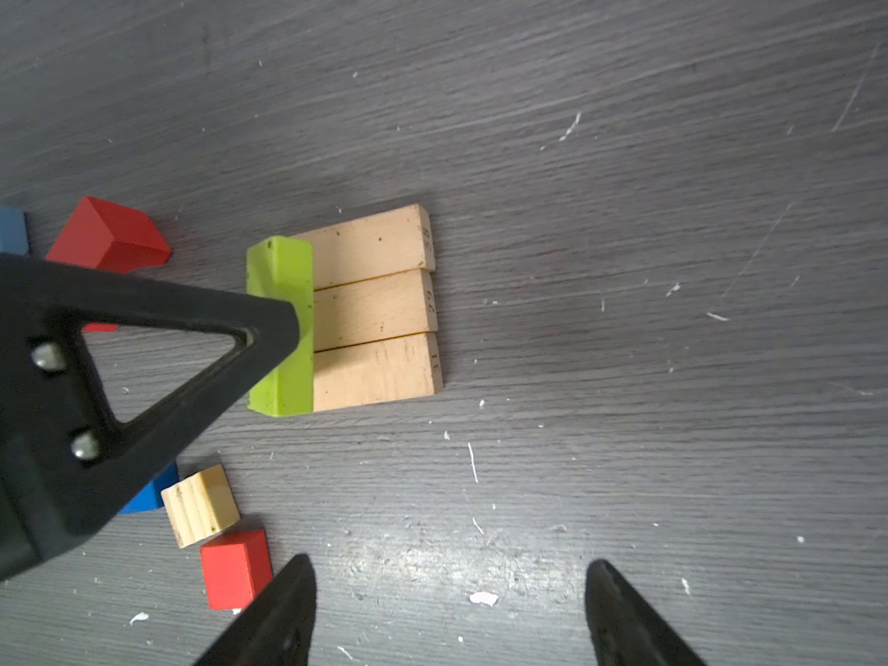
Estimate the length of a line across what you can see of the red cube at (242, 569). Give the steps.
Actual size ≈ 3.3 cm
Endpoints: (204, 576), (271, 565)
Size in pixels = √((271 - 204)² + (576 - 565)²) = 68 px
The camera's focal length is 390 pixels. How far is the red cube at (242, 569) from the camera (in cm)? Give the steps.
Depth = focal length × actual size / size in pixels = 390 × 3.3 / 68 = 18.9 cm
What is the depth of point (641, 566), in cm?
15.5
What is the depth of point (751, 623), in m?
0.146
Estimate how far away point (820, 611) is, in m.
0.139
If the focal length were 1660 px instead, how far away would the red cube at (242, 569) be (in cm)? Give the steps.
Depth = focal length × actual size / size in pixels = 1660 × 3.3 / 68 = 80.6 cm
